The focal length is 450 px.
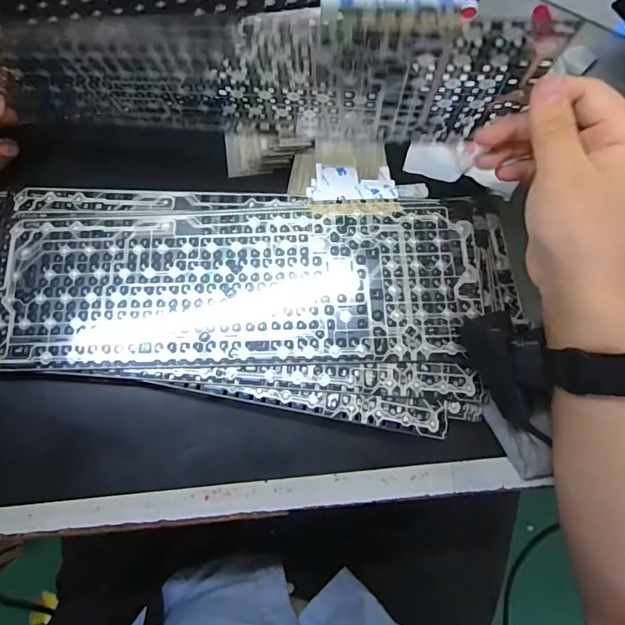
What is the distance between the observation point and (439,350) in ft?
1.121

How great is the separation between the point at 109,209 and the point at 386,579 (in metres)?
0.518

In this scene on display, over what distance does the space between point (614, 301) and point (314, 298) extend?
180mm

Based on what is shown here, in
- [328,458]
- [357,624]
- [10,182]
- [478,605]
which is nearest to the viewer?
[328,458]

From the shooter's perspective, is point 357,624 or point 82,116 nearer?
point 82,116

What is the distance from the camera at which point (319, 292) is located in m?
0.342

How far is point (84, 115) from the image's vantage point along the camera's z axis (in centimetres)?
33.6

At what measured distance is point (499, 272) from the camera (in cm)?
37.7

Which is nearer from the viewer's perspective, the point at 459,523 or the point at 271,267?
the point at 271,267

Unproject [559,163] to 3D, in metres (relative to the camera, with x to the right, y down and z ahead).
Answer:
(0.133, -0.082, 0.257)

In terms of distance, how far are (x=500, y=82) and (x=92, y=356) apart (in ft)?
1.034

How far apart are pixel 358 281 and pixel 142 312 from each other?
0.164 m

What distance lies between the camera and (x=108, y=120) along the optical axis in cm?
34.2

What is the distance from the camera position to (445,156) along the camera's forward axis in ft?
1.305

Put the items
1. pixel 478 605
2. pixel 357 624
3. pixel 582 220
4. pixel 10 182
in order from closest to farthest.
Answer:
1. pixel 582 220
2. pixel 10 182
3. pixel 357 624
4. pixel 478 605

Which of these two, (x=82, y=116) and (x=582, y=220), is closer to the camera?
(x=582, y=220)

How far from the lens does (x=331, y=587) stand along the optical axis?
0.457 m

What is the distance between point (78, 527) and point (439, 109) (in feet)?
1.207

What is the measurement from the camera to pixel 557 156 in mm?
258

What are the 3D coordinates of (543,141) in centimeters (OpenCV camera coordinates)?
(12.7, -9.6, 26.0)

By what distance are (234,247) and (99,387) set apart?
0.148 meters

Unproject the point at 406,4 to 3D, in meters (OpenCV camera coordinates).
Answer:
(0.044, -0.146, 0.212)

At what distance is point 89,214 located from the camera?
1.124 ft
